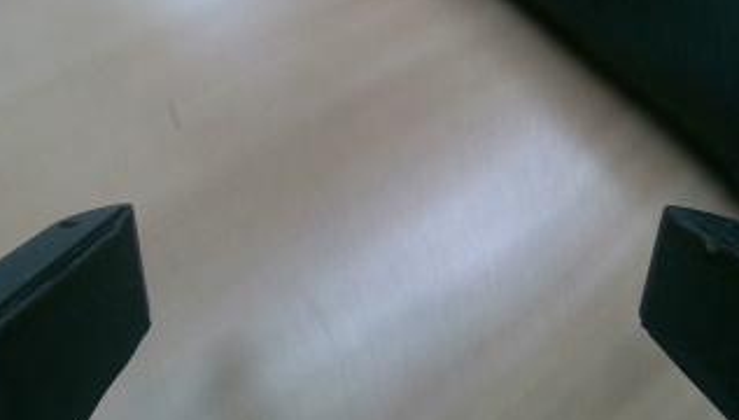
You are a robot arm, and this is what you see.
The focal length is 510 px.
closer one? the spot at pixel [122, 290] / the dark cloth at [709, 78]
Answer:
spot at pixel [122, 290]
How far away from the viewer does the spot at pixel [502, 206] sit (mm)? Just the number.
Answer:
139
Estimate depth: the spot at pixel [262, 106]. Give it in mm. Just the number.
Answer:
156
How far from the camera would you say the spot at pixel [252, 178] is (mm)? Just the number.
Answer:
145
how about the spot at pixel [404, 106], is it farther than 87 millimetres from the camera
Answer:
yes
